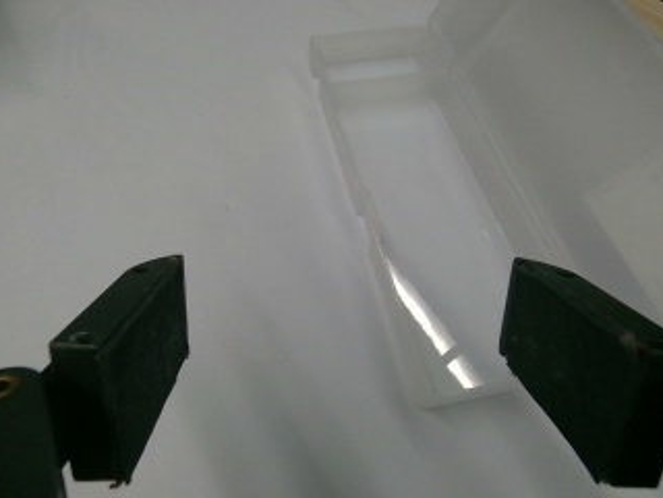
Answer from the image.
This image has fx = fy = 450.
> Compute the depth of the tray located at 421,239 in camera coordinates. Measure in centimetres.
About 21.9 centimetres from the camera.
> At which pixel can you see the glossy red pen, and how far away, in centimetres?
I can't answer that: there isn't a glossy red pen in the photo.
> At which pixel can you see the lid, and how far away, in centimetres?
587,133, 20.0 centimetres
